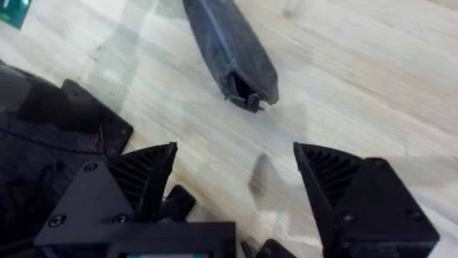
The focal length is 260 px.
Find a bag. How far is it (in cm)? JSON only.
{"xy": [232, 50], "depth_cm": 33.1}
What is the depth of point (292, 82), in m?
0.387
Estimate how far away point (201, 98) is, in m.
0.437
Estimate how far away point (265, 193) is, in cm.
39.0
